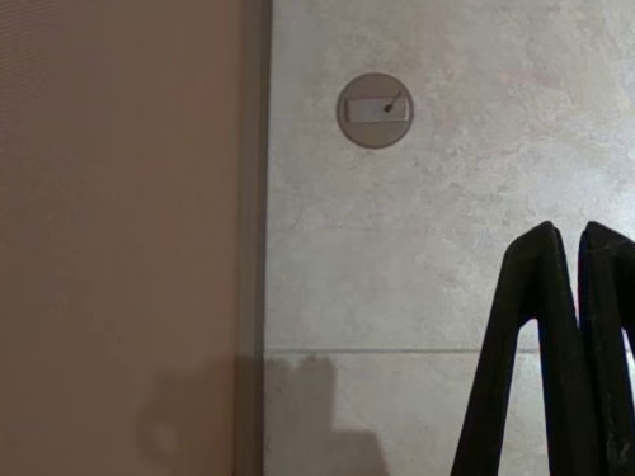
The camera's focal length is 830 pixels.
depth from camera for the spot at (146, 389)
(Unit: cm) Tell me briefly.
=> Looks like 46 centimetres.
Based on this photo, what's the distance between the spot at (493, 108) and the spot at (146, 389)? (Unit: cm) Tell me briefly.
=> Close to 33 centimetres.
The spot at (493, 108) — depth? (Unit: cm) Answer in a sentence.
=> Its depth is about 63 centimetres.
how far away is the spot at (144, 42) from the camera in this shot
(Unit: cm) Answer in a sentence.
=> I'd estimate 46 centimetres.
How far back from the lens is the spot at (502, 113)? (Unit: cm) Tell me briefly.
=> Roughly 63 centimetres from the viewpoint.
Please tell me whether the spot at (213, 292) or the spot at (52, 198) is farther from the camera. Answer in a sentence.
=> The spot at (213, 292) sits farther back.
What is the distance between the camera and the spot at (182, 104)? (Unit: cm) Tell me briefly.
=> 51 centimetres.
